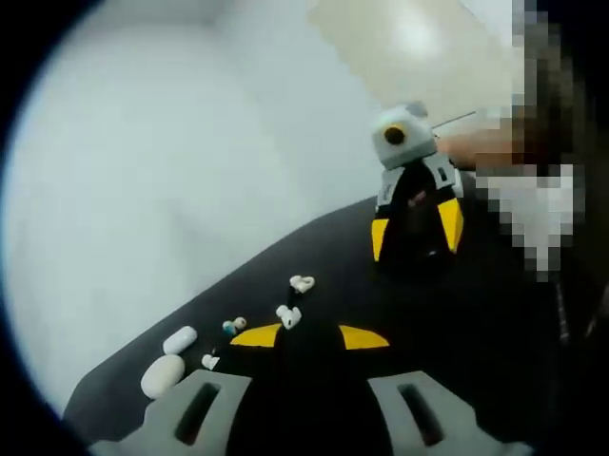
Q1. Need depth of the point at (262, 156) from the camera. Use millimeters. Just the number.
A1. 848

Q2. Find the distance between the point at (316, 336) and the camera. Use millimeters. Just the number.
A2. 137

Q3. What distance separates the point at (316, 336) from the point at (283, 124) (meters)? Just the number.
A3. 0.895

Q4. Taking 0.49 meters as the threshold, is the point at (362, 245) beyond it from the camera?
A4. No.

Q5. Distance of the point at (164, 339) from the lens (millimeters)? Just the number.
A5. 258

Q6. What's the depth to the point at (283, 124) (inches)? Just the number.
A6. 32.1

